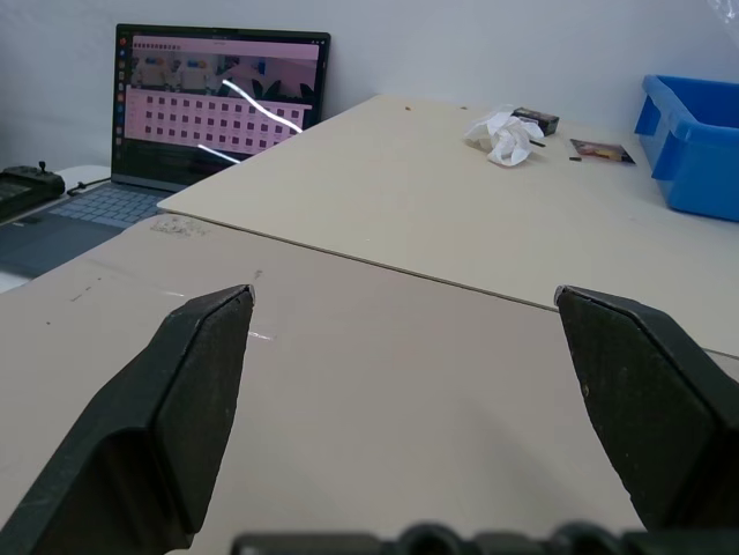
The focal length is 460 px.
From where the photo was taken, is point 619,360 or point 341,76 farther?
point 341,76

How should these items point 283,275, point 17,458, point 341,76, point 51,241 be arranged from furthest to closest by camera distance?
point 341,76, point 51,241, point 283,275, point 17,458

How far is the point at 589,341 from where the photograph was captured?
0.09 m

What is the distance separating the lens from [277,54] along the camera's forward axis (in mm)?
593

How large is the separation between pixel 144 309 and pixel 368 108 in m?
0.42

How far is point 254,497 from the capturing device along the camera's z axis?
121 millimetres

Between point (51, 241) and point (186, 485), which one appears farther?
point (51, 241)

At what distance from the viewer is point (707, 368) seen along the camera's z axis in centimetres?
6.5

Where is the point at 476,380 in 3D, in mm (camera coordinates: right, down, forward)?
(40, 39, 170)

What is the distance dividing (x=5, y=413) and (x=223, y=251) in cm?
12.3

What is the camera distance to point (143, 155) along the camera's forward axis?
0.65 m

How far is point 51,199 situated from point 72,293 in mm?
495

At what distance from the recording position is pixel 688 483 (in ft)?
0.21

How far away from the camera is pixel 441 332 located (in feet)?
0.64

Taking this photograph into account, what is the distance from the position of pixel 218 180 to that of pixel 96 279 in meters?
0.14

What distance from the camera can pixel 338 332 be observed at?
19.0cm

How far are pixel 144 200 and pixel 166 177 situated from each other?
71 millimetres

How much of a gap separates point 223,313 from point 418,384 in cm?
10.0

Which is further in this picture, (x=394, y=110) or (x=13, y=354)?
(x=394, y=110)

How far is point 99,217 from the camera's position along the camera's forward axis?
1.768 ft

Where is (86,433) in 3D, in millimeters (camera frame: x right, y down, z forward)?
(-36, 20, 57)

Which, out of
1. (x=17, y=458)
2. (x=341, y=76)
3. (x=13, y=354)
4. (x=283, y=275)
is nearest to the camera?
(x=17, y=458)

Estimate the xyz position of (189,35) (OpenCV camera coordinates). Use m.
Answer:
(-0.246, -0.334, 0.616)
